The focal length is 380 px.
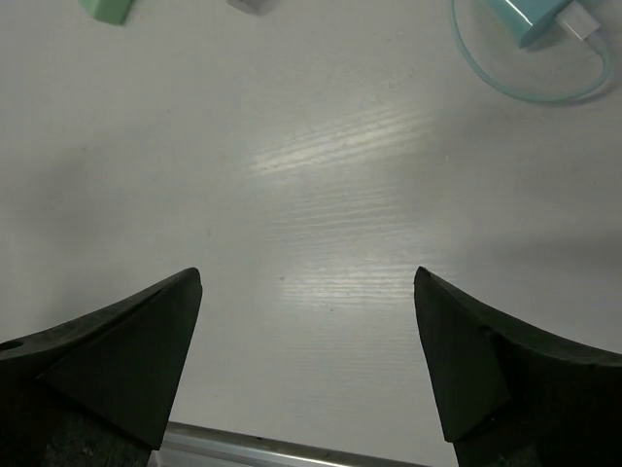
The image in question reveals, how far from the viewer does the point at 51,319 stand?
0.463 metres

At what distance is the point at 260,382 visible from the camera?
0.313m

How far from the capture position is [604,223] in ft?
0.613

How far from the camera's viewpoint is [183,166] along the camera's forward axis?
31.6 centimetres

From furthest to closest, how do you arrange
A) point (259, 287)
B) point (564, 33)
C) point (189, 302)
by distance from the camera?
point (259, 287) > point (564, 33) > point (189, 302)

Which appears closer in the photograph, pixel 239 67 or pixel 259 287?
pixel 239 67

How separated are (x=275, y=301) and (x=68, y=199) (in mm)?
274

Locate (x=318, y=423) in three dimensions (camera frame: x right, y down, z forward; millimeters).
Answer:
(0, 147, 292)

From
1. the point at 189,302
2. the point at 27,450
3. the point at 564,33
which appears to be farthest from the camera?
the point at 564,33

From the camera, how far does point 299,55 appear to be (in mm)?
250

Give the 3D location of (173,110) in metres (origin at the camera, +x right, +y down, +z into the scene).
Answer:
(-0.119, -0.099, 0.310)

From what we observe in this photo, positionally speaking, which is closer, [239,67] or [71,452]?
[71,452]

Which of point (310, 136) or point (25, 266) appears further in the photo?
point (25, 266)

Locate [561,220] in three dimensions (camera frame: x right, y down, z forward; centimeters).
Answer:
(12.5, -0.6, 19.5)

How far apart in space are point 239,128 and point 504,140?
179mm

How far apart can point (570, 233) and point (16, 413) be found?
0.225 meters

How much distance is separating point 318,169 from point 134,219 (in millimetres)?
201

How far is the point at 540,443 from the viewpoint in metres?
0.066

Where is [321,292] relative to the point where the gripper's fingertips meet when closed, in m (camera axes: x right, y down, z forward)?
(0.007, 0.024, 0.122)

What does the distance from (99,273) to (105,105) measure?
0.561 ft

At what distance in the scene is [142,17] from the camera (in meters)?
0.310

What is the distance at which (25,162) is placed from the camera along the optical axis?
43.4cm

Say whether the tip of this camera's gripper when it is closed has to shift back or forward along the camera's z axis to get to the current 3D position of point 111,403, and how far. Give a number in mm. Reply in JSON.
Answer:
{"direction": "back", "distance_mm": 61}

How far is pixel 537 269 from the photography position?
0.204 meters

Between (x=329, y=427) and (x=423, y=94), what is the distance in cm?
24.3

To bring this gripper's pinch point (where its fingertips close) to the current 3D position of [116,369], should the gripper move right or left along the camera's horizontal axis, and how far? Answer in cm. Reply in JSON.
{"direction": "left", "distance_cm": 4.3}

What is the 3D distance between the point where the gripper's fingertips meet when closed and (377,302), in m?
0.115
